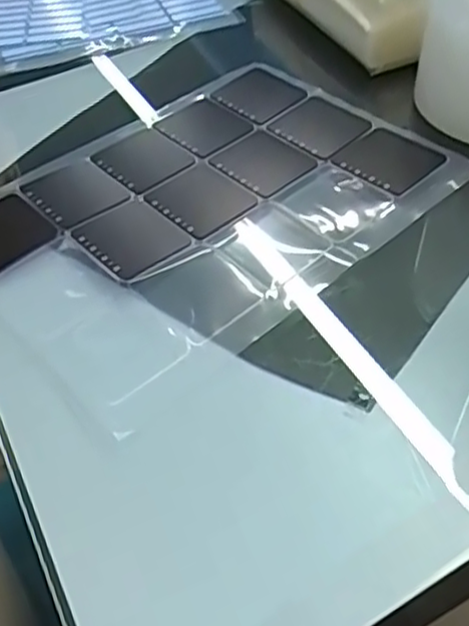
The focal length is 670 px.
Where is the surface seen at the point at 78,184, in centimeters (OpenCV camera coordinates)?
(-9.8, -8.0, 41.8)

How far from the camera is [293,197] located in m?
0.409

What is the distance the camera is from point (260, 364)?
32.7cm

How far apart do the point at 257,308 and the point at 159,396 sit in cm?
7.0

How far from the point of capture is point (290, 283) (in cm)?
35.8

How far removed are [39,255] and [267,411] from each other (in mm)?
163

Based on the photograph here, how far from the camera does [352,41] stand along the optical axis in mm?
482

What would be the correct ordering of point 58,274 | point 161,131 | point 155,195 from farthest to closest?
1. point 161,131
2. point 155,195
3. point 58,274

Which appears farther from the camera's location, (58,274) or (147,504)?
(58,274)

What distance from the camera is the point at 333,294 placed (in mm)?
358

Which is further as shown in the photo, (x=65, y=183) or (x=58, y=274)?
(x=65, y=183)

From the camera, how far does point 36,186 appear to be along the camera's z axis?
420 mm

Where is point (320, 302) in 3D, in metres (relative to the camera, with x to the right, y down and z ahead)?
(0.045, -0.005, 0.354)

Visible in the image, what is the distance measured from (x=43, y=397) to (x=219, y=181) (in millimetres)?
173

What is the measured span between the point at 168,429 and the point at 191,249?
0.362 feet

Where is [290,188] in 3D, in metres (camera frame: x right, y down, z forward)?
(0.034, -0.076, 0.413)

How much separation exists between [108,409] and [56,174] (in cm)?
18.6

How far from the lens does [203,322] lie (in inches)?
13.46

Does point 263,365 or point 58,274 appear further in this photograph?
point 58,274

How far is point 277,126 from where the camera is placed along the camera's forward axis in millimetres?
456

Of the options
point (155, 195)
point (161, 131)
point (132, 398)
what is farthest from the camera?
point (161, 131)

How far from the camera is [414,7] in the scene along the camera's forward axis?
0.461 meters

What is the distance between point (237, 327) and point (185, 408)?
5.1cm
